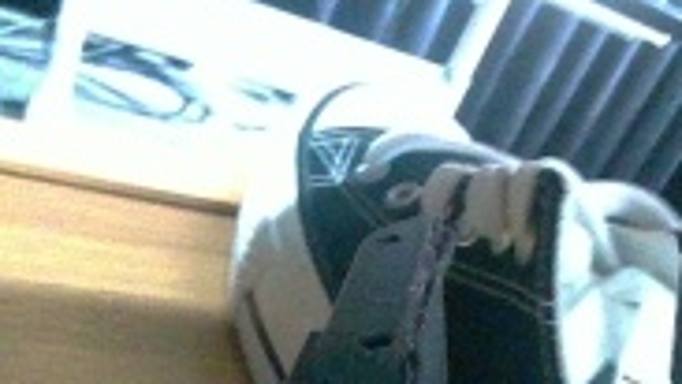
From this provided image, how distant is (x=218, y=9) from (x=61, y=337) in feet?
4.96

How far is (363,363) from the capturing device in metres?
0.08

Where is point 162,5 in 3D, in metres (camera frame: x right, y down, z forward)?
(-0.321, -0.343, 1.617)

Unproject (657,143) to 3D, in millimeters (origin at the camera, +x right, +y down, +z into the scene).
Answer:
(661, -105, 1617)

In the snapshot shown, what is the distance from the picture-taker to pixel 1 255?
212mm

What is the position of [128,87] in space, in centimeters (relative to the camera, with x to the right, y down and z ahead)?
(-44.9, -22.3, 189.0)

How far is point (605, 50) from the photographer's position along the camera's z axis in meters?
1.71

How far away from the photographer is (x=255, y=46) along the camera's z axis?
1720 millimetres

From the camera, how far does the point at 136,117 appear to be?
180.8 centimetres

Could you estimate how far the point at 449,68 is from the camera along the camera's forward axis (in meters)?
1.84

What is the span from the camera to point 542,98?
5.908 feet

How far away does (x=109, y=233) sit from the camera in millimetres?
232

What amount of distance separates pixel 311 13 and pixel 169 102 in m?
0.38

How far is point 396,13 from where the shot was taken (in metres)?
1.82
